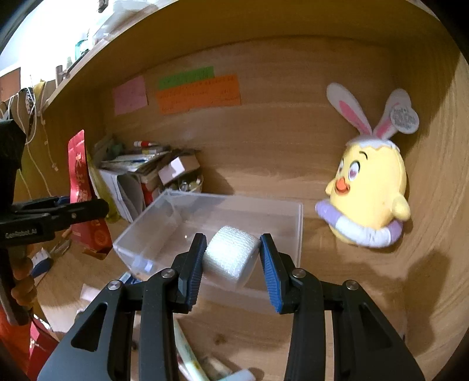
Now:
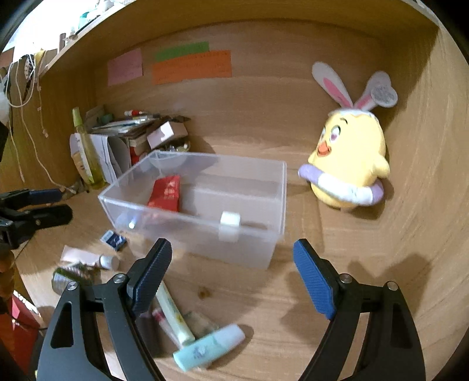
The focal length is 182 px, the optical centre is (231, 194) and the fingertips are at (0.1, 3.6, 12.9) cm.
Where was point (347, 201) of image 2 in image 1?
[365, 246]
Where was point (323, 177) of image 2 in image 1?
[341, 221]
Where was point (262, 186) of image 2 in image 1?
[278, 228]
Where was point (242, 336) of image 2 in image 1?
[253, 379]
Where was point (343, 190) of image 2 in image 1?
[361, 235]
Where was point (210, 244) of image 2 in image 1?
[226, 291]
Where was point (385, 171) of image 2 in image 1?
[405, 214]
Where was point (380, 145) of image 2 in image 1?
[400, 182]
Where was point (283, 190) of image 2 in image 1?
[299, 235]
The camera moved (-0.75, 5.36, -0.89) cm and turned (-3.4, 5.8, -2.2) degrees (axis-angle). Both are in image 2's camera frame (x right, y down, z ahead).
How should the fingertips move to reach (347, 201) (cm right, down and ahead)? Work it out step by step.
Same point in image 1: (365, 246)
Lens distortion: too large to triangulate
Depth ≈ 21.9 cm
Right of the camera ≈ 16.5 cm
Down from the camera ≈ 1.0 cm
Offset = (right, down, depth) - fingertips = (16.5, 1.0, 21.9) - (0.1, 3.6, 12.9) = (16.4, -2.6, 9.0) cm
Between the fingers? no
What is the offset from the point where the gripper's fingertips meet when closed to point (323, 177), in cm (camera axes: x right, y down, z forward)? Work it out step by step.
Same point in image 1: (341, 221)
Lens distortion: too large to triangulate
Depth ≈ 24.0 cm
Right of the camera ≈ 13.4 cm
Down from the camera ≈ -2.5 cm
Offset = (right, down, depth) - fingertips = (13.4, -2.5, 24.0) - (0.1, 3.6, 12.9) = (13.3, -6.1, 11.1) cm
Between the fingers? no
